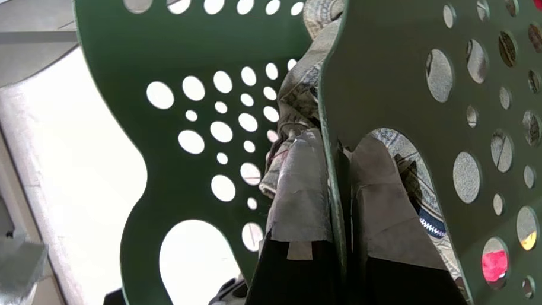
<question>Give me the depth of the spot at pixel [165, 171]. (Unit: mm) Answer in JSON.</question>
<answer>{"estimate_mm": 252}</answer>
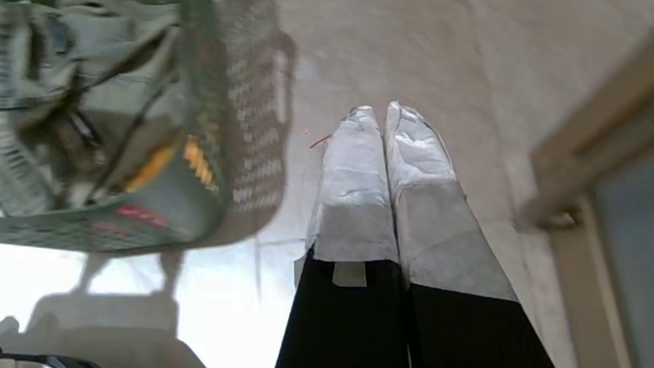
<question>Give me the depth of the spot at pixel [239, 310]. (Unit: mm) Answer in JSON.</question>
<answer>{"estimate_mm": 652}</answer>
